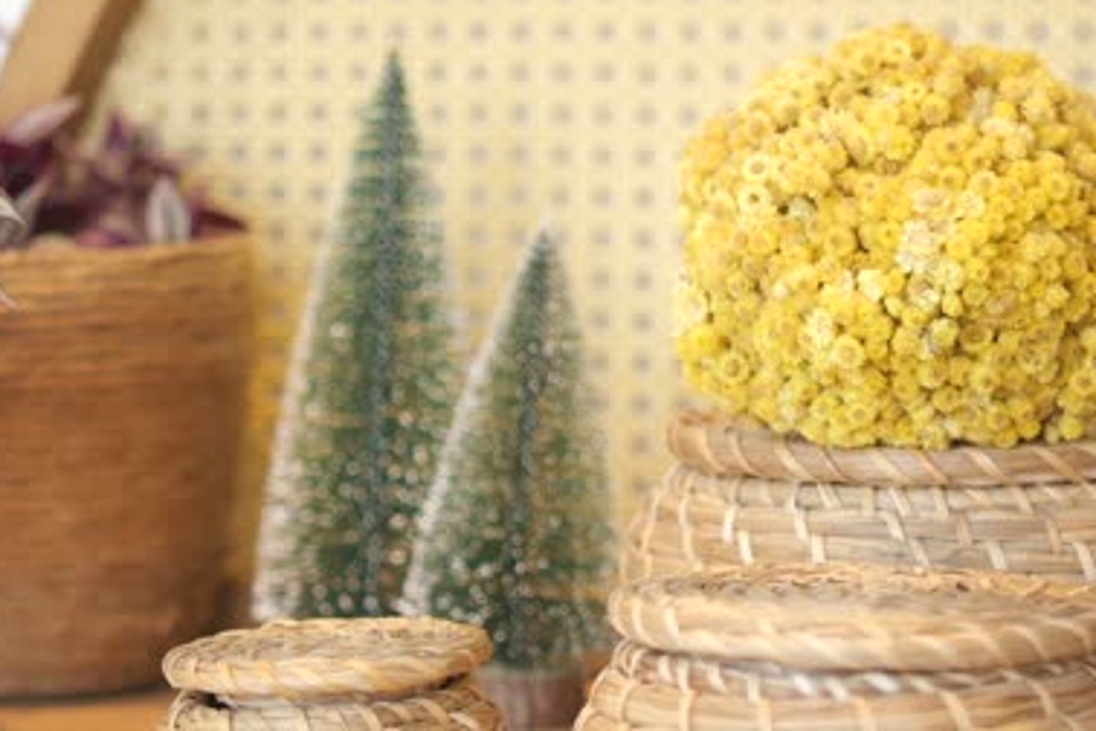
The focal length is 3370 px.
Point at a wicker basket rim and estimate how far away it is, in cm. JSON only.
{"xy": [865, 616], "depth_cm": 78.6}
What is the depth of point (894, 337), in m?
0.899
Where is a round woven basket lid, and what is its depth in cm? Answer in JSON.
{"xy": [981, 465], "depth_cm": 90.4}
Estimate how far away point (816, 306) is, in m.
0.905
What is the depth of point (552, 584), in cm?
105.5
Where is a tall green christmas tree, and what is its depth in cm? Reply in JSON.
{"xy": [360, 387], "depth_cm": 109.8}
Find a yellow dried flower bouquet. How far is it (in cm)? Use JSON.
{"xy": [917, 248], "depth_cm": 89.3}
